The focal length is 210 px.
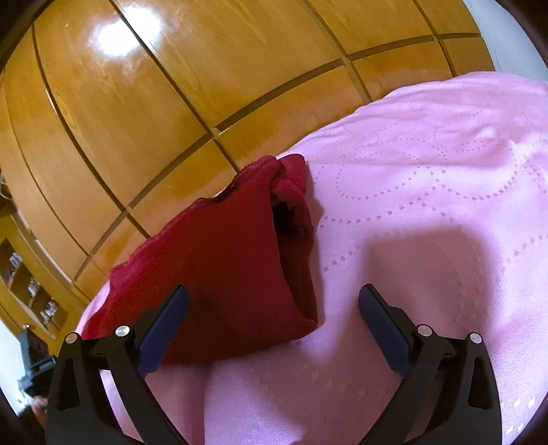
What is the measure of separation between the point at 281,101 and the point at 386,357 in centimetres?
50.8

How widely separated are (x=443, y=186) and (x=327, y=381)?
0.502 feet

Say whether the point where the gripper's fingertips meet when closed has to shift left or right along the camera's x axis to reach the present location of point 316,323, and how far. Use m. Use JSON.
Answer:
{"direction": "right", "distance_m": 0.023}

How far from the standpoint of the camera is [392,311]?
7.6 cm

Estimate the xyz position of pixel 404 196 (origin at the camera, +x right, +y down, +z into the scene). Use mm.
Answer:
(100, -25, 138)

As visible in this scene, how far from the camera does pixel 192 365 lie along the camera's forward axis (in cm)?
12.4

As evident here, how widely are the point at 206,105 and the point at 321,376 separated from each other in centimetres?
53.6

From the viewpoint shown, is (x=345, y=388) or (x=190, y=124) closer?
(x=345, y=388)

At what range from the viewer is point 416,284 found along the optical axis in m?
0.089

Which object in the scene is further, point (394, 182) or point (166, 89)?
point (166, 89)

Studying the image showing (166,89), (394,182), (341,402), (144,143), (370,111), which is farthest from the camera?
(144,143)

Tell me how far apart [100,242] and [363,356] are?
34.97 inches

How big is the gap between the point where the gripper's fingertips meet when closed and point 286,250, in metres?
0.033

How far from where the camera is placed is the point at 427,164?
0.492 feet

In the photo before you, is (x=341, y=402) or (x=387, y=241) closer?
(x=341, y=402)

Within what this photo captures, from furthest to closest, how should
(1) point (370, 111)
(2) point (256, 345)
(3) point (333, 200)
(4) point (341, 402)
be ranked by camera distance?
(1) point (370, 111) → (3) point (333, 200) → (2) point (256, 345) → (4) point (341, 402)

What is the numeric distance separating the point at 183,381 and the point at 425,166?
10.28 inches

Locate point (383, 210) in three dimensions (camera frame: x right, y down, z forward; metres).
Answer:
(0.083, -0.014, 0.143)

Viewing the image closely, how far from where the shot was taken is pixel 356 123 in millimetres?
336

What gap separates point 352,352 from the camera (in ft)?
0.279

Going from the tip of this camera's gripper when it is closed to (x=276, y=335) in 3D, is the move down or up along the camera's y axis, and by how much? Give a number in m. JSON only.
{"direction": "down", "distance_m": 0.023}

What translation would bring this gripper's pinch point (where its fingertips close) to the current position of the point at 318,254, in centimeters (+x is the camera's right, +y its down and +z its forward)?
(3.2, -1.8, 2.4)

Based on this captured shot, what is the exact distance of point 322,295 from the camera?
12.3 cm

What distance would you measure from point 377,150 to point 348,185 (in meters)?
0.084

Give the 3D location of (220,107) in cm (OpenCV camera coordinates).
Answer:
(-12.8, -29.1, 43.2)

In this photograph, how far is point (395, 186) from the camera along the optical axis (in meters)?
0.152

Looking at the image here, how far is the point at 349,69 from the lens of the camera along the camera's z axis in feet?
1.253
